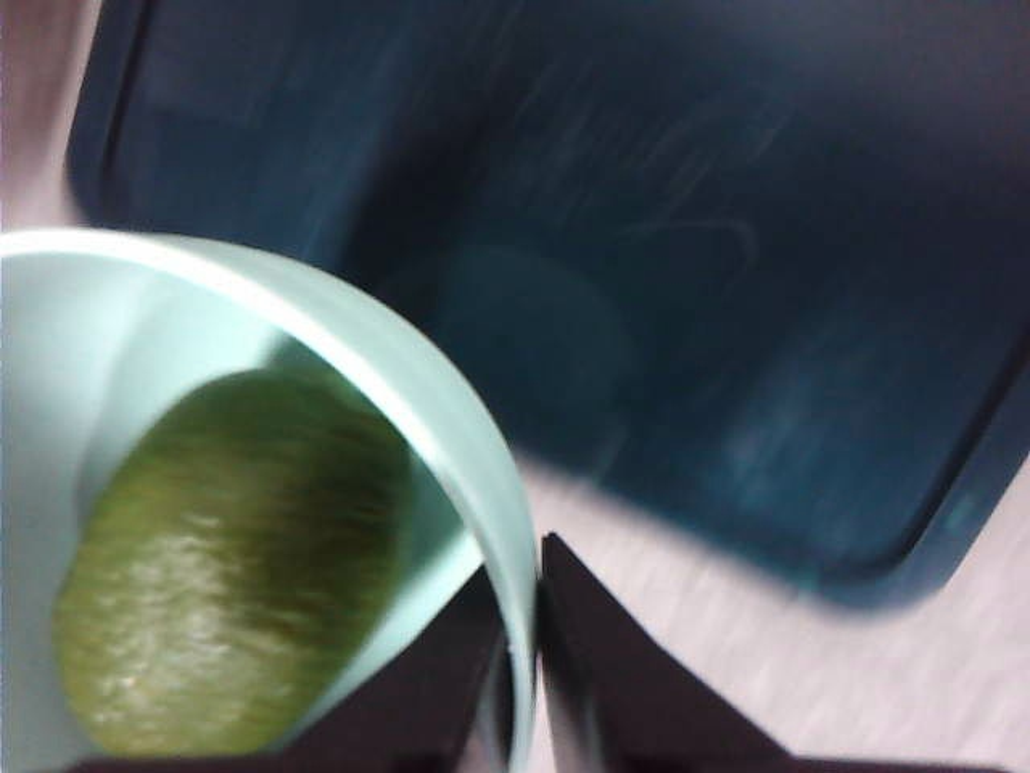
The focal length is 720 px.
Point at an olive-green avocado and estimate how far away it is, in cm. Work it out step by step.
Position in the image: (227, 556)
Opposite edges: (111, 481), (346, 662)
Apparent span = √((346 − 111)² + (662 − 481)²) = 297 px
Real span ≈ 5.4 cm
Distance = focal length × real span ÷ apparent span = 720 × 5.4 ÷ 297 = 13.1 cm
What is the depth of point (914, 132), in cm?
17.3
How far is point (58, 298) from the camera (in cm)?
12.3
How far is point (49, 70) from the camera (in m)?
0.216
